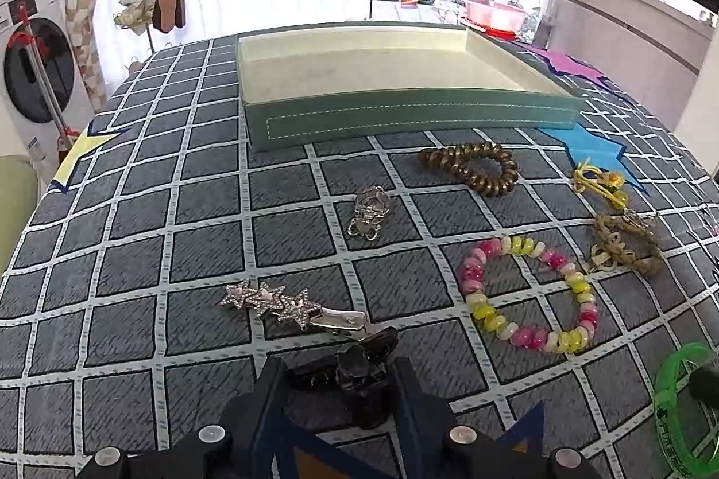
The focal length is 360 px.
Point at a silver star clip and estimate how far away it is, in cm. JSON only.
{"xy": [298, 308], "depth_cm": 13.8}
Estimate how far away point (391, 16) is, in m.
1.640
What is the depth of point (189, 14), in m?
1.320
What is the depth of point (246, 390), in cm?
12.5
